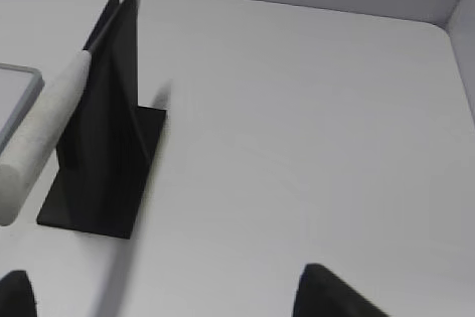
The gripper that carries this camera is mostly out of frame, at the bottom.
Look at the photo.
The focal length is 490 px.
Say whether the arm needs to shift left or right to align with the black stand at [107, 147].
(1) left
(2) right
1
How far forward of the tool tip is the black stand at [107, 147], along the tool axis?
(1) 18 centimeters
(2) 28 centimeters
2
